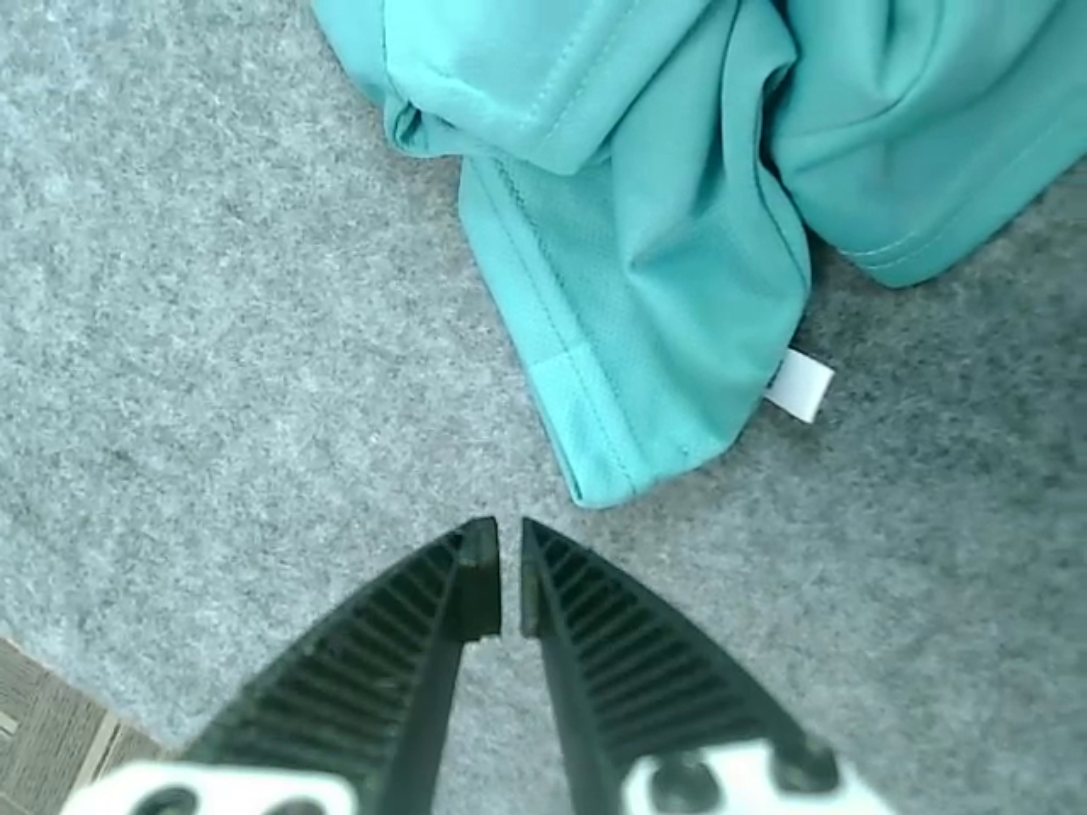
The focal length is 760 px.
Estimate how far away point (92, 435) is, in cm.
23.3
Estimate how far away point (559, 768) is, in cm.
21.7
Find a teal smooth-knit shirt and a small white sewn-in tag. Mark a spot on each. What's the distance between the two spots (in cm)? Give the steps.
Teal smooth-knit shirt: pixel (680, 255), depth ≈ 17.8 cm
Small white sewn-in tag: pixel (799, 387), depth ≈ 17.7 cm
Offset across the image ≈ 4.1 cm
Depth offset = 17.8 - 17.7 = 0.1 cm
Total distance = sqrt(offset across the image^2 + depth offset^2) = sqrt(4.1^2 + 0.1^2) = 4.1 cm
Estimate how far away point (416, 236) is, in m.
0.205
